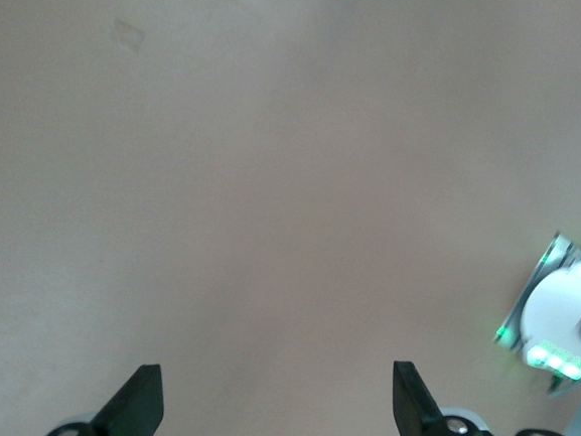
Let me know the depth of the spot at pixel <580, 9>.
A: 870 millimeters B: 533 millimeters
B
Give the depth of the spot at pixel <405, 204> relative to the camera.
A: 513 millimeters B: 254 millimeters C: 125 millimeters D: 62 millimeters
A
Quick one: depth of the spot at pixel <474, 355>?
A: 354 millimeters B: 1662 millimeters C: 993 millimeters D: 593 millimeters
D
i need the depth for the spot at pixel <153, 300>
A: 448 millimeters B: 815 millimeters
A
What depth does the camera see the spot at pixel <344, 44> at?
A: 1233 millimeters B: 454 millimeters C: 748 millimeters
B
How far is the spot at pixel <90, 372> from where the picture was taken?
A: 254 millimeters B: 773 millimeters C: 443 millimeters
C
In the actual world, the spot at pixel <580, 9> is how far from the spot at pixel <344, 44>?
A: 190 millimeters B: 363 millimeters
B
